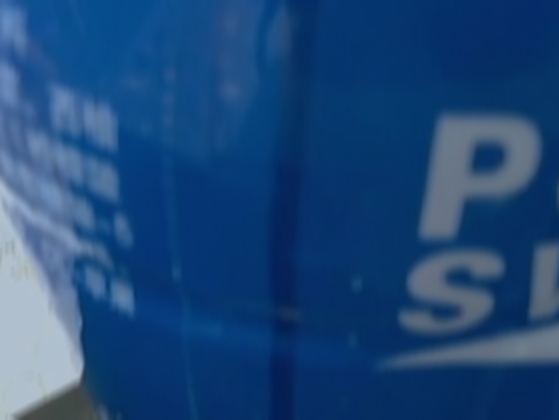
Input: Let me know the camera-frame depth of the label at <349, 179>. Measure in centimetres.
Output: 4.3 cm
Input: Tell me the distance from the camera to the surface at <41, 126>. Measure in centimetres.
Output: 4.7 cm
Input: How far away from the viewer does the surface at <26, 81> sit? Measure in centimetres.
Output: 4.6 cm
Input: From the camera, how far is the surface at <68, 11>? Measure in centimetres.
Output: 4.2 cm
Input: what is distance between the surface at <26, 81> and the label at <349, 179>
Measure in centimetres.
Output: 2.1 cm
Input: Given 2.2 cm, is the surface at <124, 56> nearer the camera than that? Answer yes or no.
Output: no
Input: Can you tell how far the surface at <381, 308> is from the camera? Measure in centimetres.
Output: 4.8 cm
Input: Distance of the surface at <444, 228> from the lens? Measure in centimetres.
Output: 4.4 cm
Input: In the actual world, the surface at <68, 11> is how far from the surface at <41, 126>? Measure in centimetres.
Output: 0.8 cm
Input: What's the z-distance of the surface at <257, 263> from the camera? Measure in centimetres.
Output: 4.7 cm
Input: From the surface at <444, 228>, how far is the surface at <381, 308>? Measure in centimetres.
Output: 0.7 cm
